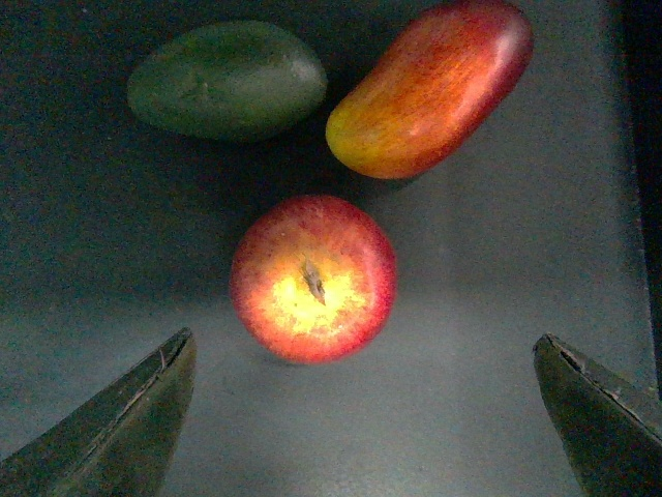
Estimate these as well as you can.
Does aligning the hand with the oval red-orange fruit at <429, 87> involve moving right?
yes
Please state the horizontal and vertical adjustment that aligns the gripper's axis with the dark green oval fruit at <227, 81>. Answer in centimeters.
left: 5.7 centimeters, then up: 4.4 centimeters
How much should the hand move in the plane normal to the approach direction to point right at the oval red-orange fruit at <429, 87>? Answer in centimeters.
right: 3.8 centimeters, then up: 4.0 centimeters
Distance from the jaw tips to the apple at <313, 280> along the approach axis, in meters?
about 0.061 meters
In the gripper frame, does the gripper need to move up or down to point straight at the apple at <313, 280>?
down
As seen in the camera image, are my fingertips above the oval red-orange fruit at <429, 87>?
no
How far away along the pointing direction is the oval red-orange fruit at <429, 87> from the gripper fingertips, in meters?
about 0.133 meters
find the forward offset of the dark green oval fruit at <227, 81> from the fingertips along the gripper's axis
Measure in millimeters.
about 129 millimeters
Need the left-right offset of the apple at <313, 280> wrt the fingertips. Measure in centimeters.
left: 1.5 centimeters
